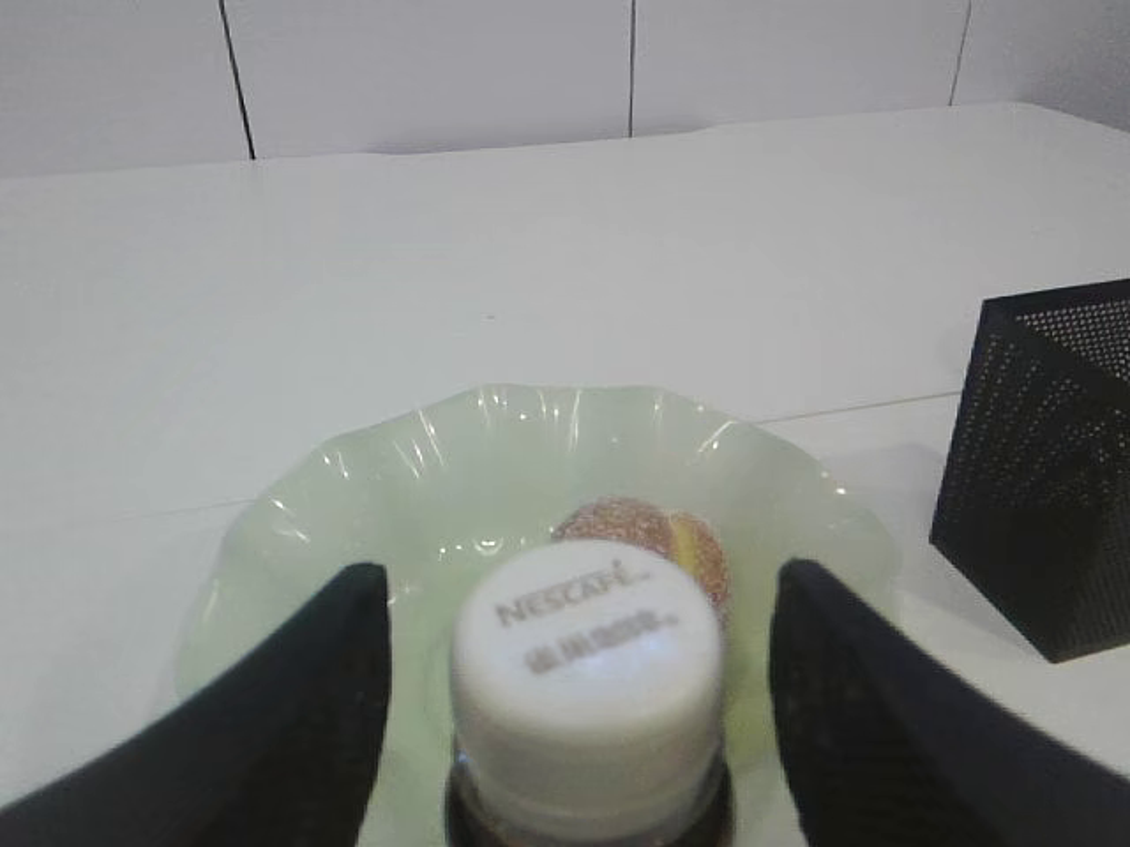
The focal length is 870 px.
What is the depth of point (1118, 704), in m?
0.288
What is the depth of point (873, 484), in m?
0.398
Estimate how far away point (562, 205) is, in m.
0.756
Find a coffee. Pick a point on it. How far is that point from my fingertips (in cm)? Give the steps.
Where the fingertips would meet: at (582, 623), depth ≈ 12.0 cm
Coffee: at (587, 690), depth ≈ 9.0 cm
Ahead = object depth - fingertip depth = 9.0 - 12.0 = -3.0 cm
Right of the fingertips ≈ 0.0 cm
Down from the fingertips ≈ -0.1 cm
Distance = √(ahead² + right² + down²) = √((-3.0)² + 0.0² + (-0.1)²) = 3.0 cm
